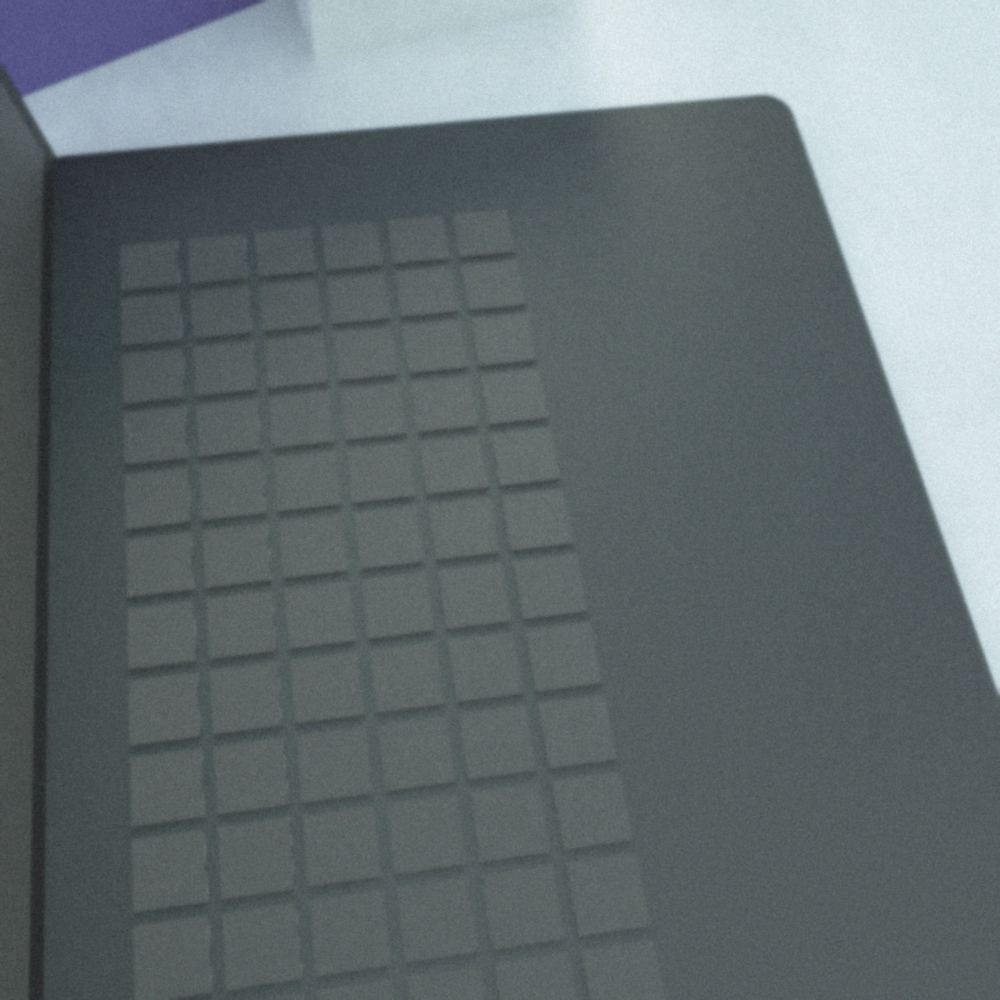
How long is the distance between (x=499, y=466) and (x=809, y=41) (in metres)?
0.205

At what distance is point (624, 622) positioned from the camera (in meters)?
0.329

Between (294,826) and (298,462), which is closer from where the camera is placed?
(294,826)

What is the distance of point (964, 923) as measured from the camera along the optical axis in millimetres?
296

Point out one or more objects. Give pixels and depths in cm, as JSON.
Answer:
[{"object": "laptop", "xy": [472, 578], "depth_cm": 33.2}]

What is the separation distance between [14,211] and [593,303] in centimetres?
15.8

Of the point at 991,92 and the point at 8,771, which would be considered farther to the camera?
the point at 991,92

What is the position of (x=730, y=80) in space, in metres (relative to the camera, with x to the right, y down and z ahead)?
(0.076, -0.137, 0.438)

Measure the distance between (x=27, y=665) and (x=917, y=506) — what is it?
0.733 ft

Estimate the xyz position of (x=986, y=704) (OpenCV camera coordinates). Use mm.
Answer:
(117, 49, 321)

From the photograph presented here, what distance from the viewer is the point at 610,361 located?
0.367 metres

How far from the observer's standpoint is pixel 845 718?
0.318 m

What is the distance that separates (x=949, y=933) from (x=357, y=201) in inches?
9.86

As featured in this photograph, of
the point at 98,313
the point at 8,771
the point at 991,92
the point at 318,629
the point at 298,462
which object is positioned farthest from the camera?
the point at 991,92

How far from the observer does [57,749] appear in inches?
12.14

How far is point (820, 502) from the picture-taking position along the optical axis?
34.7 centimetres

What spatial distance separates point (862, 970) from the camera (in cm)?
29.0

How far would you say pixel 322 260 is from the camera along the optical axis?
38.1cm
